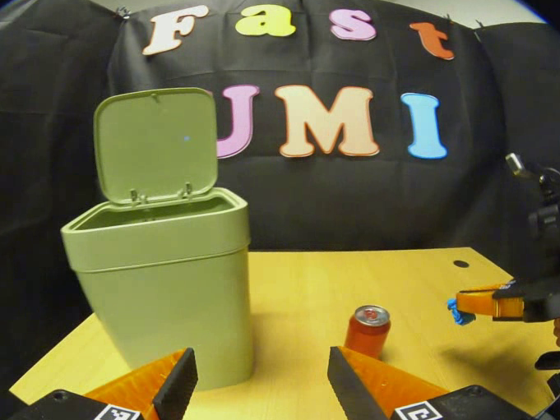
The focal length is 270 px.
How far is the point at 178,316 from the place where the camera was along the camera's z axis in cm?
24.5

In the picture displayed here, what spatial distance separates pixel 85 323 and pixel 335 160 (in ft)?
2.927

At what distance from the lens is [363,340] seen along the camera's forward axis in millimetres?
298

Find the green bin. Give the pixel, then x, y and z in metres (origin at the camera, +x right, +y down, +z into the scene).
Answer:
(168, 275), at (-0.110, 0.073, 0.233)

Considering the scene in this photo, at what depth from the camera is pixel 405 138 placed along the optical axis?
81.8 centimetres

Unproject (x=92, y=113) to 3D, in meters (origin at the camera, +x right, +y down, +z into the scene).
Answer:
(-0.683, -0.443, 0.723)

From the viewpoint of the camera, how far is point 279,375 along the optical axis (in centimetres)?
31.6

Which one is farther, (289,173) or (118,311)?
(289,173)

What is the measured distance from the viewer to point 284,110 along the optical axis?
0.822 meters

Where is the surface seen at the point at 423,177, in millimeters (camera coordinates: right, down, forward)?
(521, -149, 842)

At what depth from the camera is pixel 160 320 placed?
239 millimetres

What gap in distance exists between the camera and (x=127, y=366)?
0.302 metres

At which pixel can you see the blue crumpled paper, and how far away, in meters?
[459,316], 0.256 meters

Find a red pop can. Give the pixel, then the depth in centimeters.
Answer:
[367,331], 29.4 centimeters

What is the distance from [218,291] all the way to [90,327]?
0.399 m

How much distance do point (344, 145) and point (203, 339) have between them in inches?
30.92

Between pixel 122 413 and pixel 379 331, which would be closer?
pixel 122 413

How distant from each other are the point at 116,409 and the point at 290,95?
930mm

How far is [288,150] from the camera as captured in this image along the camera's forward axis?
0.850m

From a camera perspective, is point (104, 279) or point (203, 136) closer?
point (104, 279)
